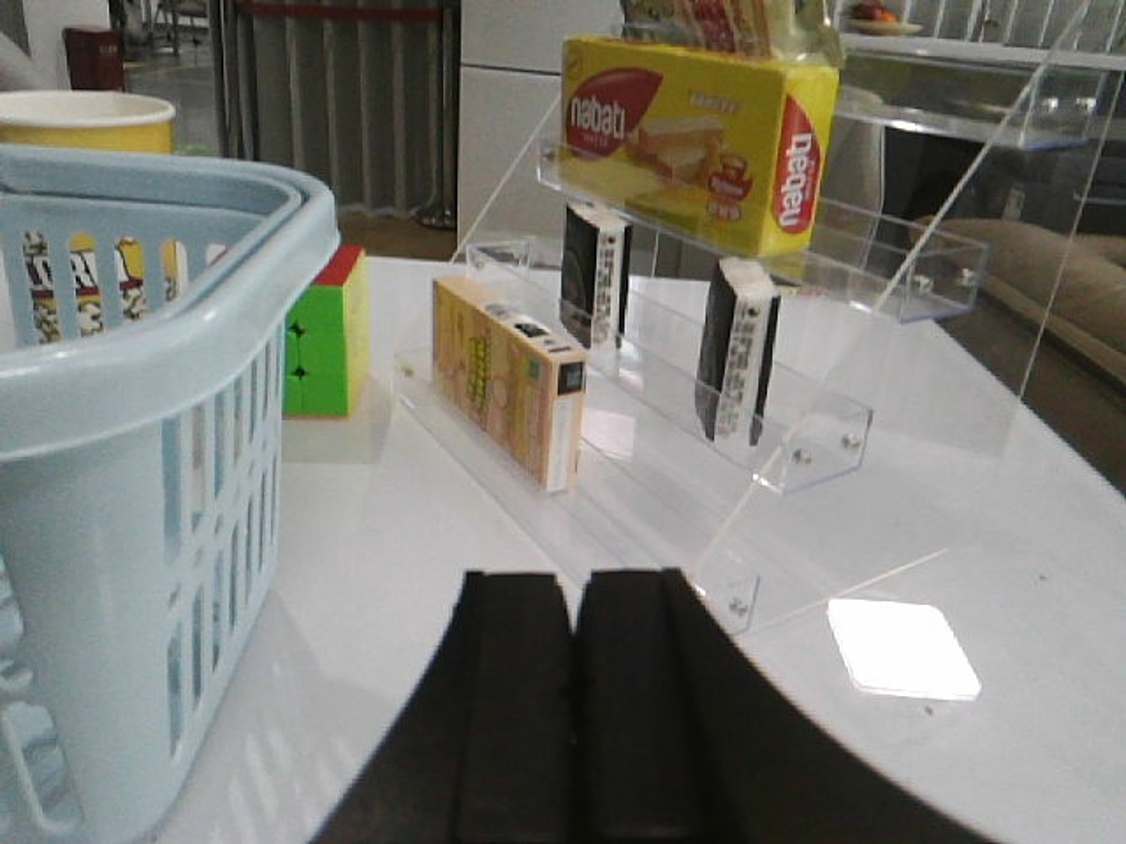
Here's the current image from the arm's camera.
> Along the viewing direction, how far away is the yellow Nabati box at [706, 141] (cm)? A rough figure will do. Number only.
46
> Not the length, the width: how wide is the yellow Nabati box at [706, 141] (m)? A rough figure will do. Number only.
0.10
